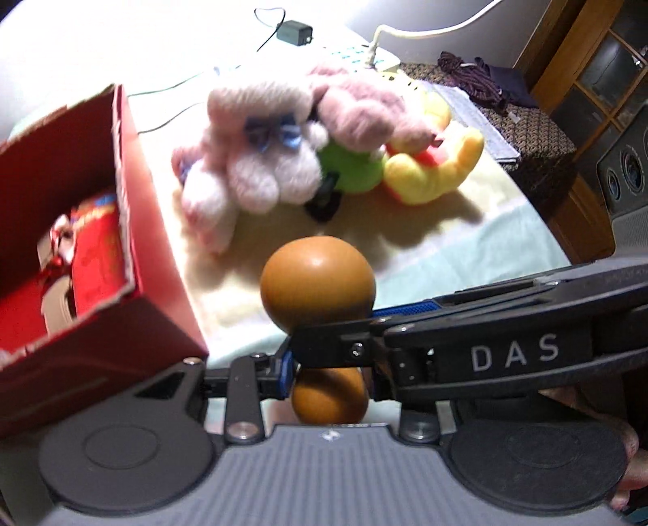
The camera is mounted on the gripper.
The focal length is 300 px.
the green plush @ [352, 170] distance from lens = 24.7 centimeters
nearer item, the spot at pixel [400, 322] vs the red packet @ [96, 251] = the spot at pixel [400, 322]
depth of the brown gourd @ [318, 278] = 12.1 centimeters
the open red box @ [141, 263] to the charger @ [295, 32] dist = 54.3 centimeters
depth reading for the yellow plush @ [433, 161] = 26.9 centimeters
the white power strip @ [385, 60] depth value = 41.1 centimeters
